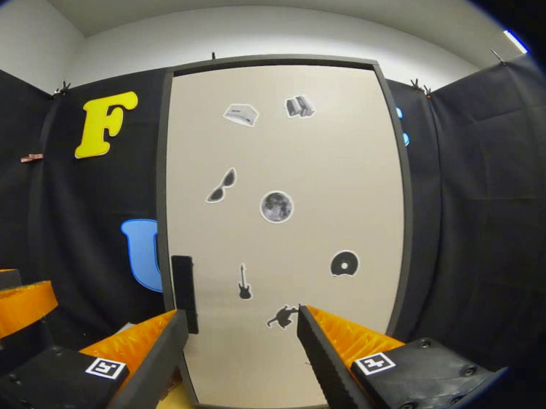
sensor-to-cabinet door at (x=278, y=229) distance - 0.323 m
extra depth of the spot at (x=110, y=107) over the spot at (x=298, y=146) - 0.410 m
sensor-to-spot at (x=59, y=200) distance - 0.682 m
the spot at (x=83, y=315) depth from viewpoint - 0.658 m
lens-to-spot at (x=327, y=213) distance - 0.322 m
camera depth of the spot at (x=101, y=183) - 0.719 m
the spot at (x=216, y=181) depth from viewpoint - 0.326 m
